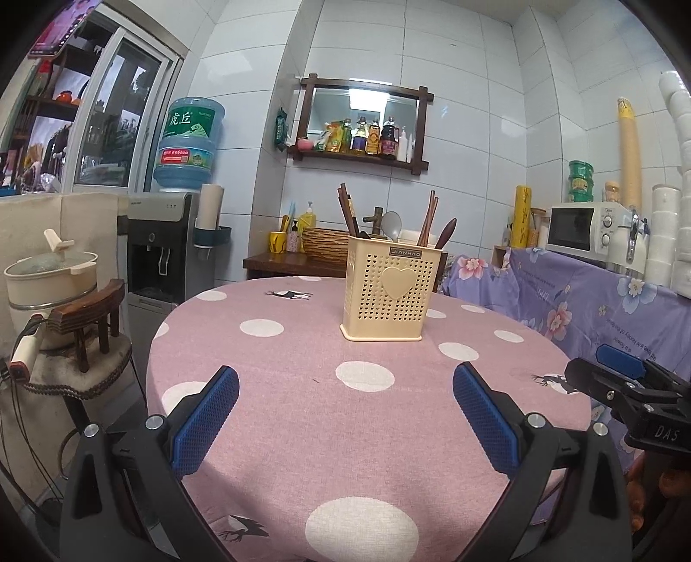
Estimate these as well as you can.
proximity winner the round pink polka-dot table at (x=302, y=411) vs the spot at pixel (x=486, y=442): the spot at pixel (x=486, y=442)
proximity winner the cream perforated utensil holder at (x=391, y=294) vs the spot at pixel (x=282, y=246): the cream perforated utensil holder at (x=391, y=294)
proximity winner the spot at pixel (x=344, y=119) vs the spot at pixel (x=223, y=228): the spot at pixel (x=223, y=228)
